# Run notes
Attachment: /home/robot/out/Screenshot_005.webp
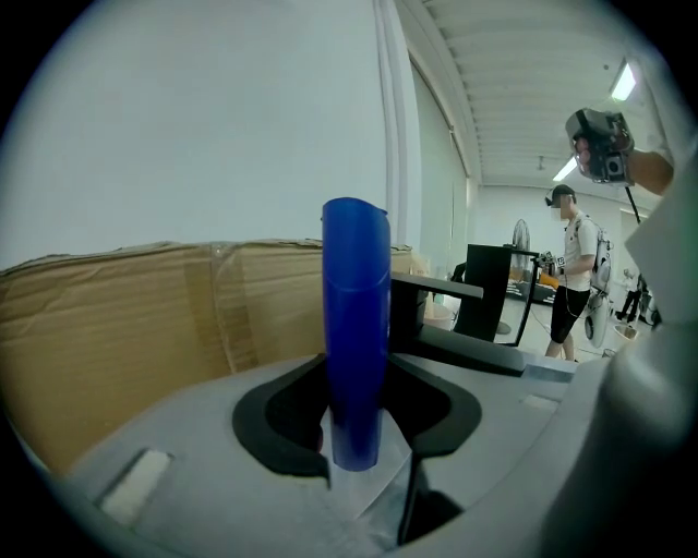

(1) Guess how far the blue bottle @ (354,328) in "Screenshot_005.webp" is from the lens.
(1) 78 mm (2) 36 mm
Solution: 1
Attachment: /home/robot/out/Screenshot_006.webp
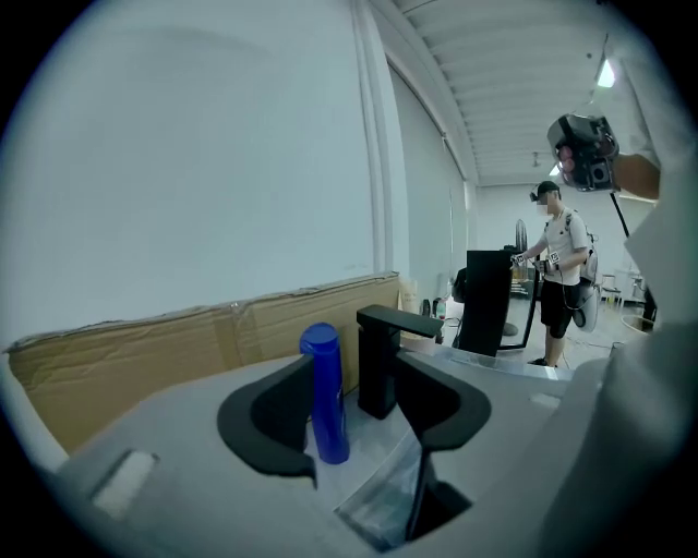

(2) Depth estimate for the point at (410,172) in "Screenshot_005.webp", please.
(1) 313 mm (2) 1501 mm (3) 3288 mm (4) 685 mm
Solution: 1
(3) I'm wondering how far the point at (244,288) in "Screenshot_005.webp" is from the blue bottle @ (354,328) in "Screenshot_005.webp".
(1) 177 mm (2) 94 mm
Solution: 2
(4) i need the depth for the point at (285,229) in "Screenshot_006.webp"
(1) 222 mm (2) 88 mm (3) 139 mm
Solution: 1
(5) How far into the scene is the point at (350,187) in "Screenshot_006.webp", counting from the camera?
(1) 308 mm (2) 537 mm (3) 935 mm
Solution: 1
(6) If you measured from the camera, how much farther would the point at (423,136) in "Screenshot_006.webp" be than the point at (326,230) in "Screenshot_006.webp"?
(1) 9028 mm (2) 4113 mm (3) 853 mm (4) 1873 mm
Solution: 3
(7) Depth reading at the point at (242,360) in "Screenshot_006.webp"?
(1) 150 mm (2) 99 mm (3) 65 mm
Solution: 1
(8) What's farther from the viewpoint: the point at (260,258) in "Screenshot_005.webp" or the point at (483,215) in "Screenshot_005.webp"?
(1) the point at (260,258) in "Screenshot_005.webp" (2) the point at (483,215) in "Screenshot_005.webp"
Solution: 2
